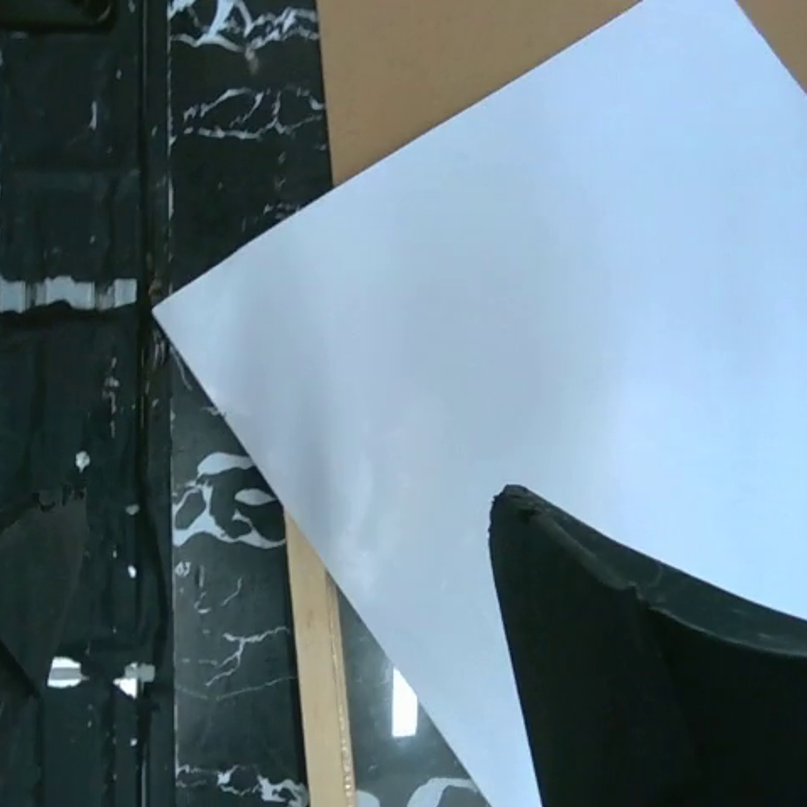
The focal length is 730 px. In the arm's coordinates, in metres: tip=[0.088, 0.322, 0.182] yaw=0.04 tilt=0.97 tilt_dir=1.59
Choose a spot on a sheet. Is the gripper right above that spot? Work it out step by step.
Sheet: pixel (615, 308)
Going straight down, the gripper lands at: (282, 490)
Error right in the picture ≈ 0.147 m
Error up in the picture ≈ 0.079 m
Picture right, in the arm's axes = (cos(yaw), sin(yaw)) = (cos(0.04), sin(0.04)) = (0.999, 0.040)
Picture up, in the arm's axes = (-sin(yaw), cos(yaw)) = (-0.040, 0.999)
Move = error right * picture right + error up * picture up = 0.147 * (0.999, 0.040) + 0.079 * (-0.040, 0.999) = (0.144, 0.085) m
Goal = tip + move = (0.088, 0.322) + (0.144, 0.085) = (0.232, 0.407) m
Distance to move = sqrt(0.144^2 + 0.085^2) = 0.167 m
Lined up (within 0.02 m)? 0.167 >= 0.02, so no
